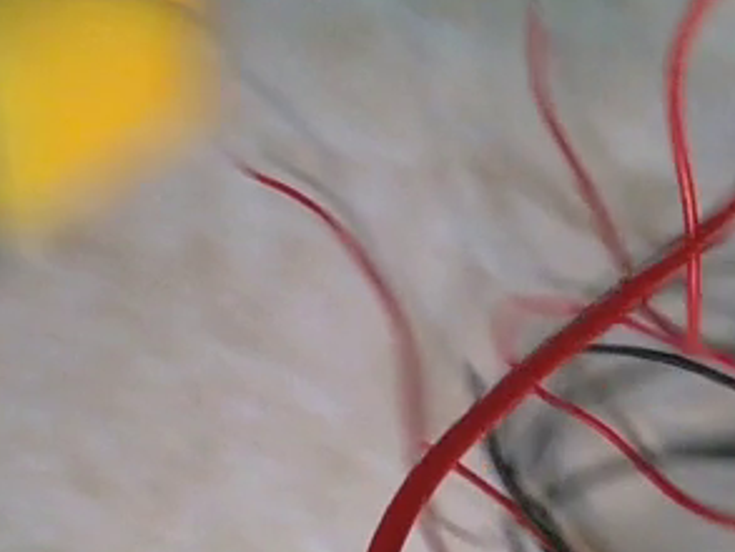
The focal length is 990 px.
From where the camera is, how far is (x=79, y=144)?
0.386ft

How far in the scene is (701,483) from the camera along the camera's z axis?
0.309 m

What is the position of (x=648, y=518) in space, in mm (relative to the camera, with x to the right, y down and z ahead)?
(90, 78, 315)

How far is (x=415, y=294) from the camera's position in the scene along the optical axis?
1.213ft

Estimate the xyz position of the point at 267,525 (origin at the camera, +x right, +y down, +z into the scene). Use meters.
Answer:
(-0.039, 0.098, 0.381)

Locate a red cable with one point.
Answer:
[593,317]

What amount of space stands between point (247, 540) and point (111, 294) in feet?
0.430

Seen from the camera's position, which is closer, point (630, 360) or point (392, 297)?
point (630, 360)

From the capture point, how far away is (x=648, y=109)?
1.118 feet

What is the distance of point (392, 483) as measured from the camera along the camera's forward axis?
1.180ft

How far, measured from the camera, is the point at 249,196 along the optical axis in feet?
1.362

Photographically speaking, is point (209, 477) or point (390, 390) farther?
point (209, 477)

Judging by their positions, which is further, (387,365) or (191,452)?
(191,452)

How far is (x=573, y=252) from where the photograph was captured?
13.56 inches

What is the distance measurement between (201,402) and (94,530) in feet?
0.256

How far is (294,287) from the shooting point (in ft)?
1.300

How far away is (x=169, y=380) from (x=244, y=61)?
0.141 metres

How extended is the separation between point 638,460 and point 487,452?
52 mm
